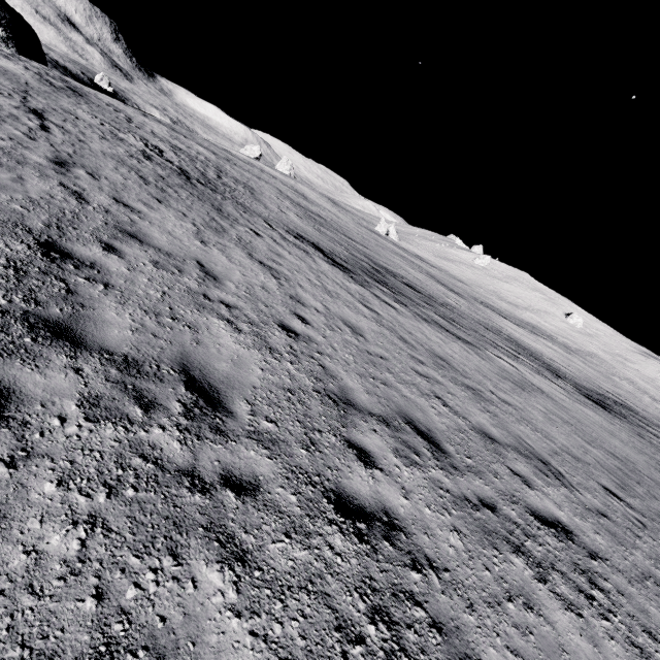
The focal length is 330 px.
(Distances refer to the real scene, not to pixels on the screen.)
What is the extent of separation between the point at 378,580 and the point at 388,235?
74162 mm

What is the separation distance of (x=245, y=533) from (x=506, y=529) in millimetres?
4127

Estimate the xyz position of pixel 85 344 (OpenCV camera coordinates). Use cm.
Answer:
(-286, 17, 385)

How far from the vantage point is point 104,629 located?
6.60ft

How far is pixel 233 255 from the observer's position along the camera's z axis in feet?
31.8

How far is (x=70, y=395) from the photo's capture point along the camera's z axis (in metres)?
3.21

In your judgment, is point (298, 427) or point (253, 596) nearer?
point (253, 596)

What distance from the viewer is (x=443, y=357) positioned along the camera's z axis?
11898 mm

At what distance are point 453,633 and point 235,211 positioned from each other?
16.0m

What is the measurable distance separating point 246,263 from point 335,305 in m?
3.00

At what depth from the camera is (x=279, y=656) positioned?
7.63ft

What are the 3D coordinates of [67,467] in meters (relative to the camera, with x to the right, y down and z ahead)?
(-2.12, 1.11, 2.66)

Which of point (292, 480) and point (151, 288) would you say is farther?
point (151, 288)

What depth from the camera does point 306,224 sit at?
85.4 ft

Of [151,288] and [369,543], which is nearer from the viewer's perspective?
[369,543]

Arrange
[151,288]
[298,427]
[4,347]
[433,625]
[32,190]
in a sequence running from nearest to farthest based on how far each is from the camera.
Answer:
[433,625], [4,347], [298,427], [151,288], [32,190]

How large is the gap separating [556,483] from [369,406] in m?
4.93

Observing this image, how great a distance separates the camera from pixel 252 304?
288 inches

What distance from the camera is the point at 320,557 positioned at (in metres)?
3.10

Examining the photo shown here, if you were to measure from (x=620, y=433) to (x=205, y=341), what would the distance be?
20.6 m

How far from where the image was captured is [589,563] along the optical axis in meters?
5.29

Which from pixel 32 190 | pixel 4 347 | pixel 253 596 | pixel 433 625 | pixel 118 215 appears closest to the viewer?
pixel 253 596

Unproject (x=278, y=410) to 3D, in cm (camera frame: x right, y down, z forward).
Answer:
(-72, 114, 463)
